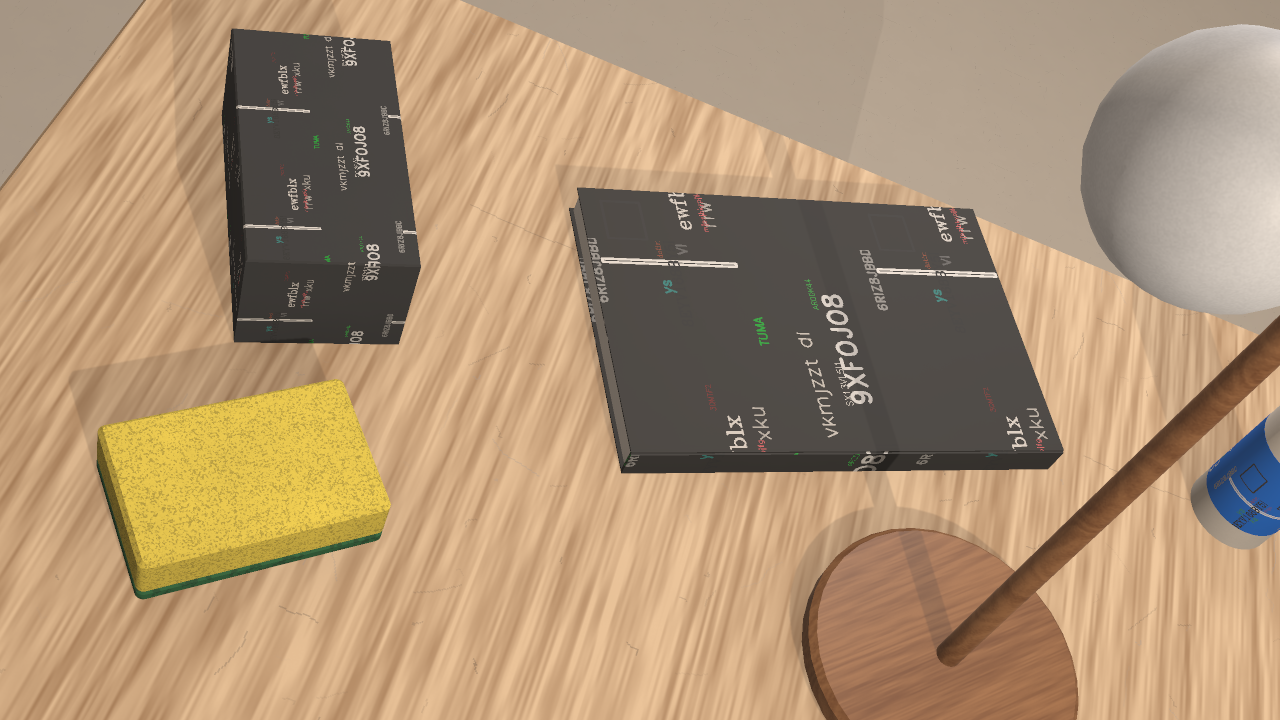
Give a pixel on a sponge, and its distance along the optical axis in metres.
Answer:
[239,486], 0.631 metres

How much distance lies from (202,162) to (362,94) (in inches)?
3.62

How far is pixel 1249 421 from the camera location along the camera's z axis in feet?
2.84

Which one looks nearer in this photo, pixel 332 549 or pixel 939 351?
pixel 332 549

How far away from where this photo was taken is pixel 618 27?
90.11 inches

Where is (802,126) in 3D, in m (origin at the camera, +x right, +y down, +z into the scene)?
(0.238, -0.343, 2.282)

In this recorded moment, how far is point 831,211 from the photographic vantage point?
0.84 metres

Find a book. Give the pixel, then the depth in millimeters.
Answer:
[804,337], 783 millimeters

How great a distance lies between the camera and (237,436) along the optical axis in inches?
25.36

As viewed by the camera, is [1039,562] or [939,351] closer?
[1039,562]

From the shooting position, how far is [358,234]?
0.68 meters

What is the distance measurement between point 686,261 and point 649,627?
199 millimetres

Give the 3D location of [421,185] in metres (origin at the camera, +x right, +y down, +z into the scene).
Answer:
(-0.111, -0.089, 0.790)

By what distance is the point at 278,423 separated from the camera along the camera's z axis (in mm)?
653

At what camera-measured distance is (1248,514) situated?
2.584 ft

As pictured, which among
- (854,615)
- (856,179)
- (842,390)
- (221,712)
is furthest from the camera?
(856,179)

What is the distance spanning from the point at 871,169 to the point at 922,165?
9.0 cm

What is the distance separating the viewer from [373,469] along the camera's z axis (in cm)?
65.4

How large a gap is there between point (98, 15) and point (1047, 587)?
163.9 cm
